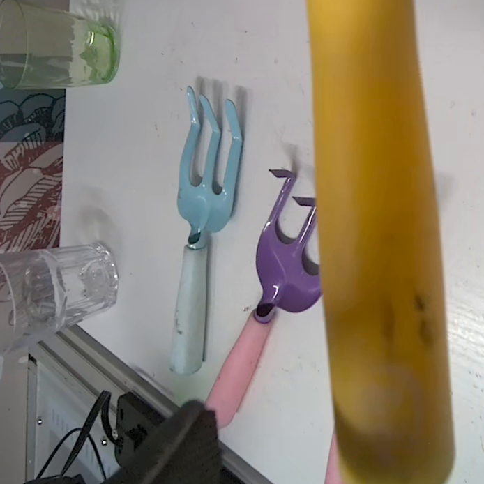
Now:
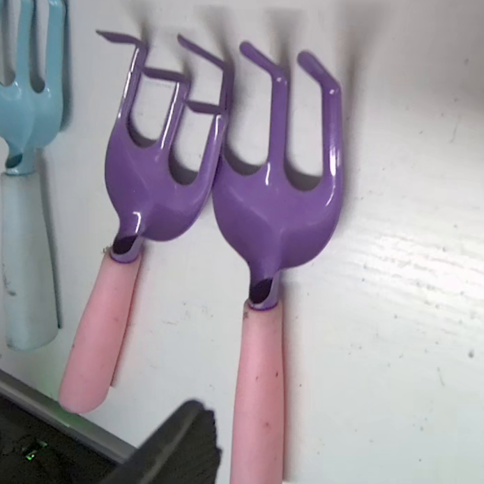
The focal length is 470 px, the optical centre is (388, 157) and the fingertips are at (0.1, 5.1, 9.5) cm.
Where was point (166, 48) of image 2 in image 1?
[307, 179]
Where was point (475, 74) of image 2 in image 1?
out of view
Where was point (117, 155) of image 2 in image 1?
[265, 246]
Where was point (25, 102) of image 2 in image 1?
[206, 199]
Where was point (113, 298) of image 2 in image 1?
[251, 347]
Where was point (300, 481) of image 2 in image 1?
out of view
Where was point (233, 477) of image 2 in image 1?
out of view
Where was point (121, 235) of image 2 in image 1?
[262, 302]
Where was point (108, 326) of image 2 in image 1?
[245, 366]
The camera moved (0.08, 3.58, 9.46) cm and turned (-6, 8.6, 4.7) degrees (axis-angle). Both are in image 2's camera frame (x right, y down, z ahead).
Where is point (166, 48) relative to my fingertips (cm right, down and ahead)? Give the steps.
In image 1: (307, 179)
Lens distortion: small, but non-square pixels can throw off triangulation
Estimated depth ≈ 22.5 cm
Right of the camera ≈ -10.6 cm
Down from the camera ≈ -4.9 cm
From the fingertips = (right, down, depth) − fingertips = (-10.6, -4.9, 22.5) − (0.1, 5.1, 9.5) = (-10.7, -10.0, 13.0) cm
Would closing now pinch that exact spot? no
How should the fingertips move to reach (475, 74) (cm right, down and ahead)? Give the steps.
In image 1: out of view, so can't triangulate
Estimated depth ≈ 17.0 cm
Right of the camera ≈ 3.2 cm
Down from the camera ≈ -2.8 cm
From the fingertips = (right, down, depth) − fingertips = (3.2, -2.8, 17.0) − (0.1, 5.1, 9.5) = (3.1, -7.9, 7.5) cm
Would closing now pinch that exact spot? no
